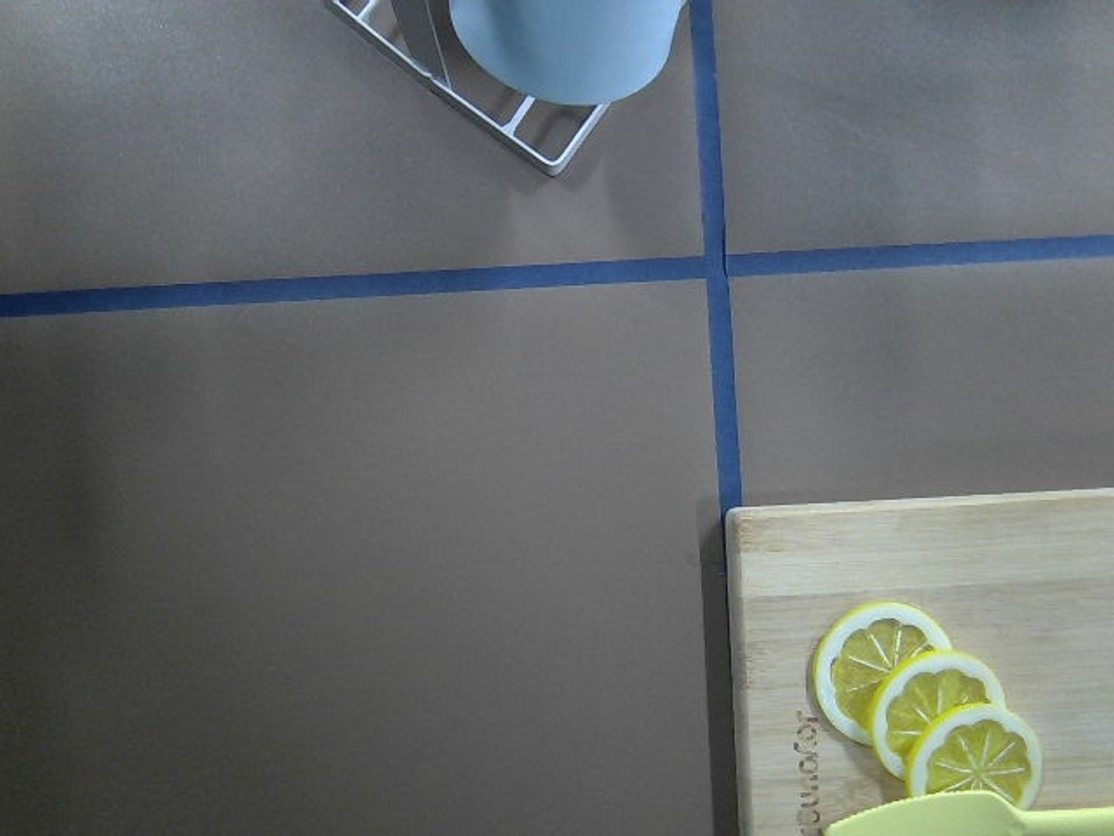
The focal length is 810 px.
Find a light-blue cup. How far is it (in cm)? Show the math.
Location: (559, 51)
Edges: (470, 52), (667, 52)
Span in pixels = 667 - 470 = 197 px
Physical span ~ 6.3 cm
Distance = focal length * physical span / span in pixels = 810 * 6.3 / 197 = 25.9 cm
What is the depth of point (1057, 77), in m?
0.361
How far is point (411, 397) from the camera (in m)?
0.351
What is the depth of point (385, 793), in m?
0.347
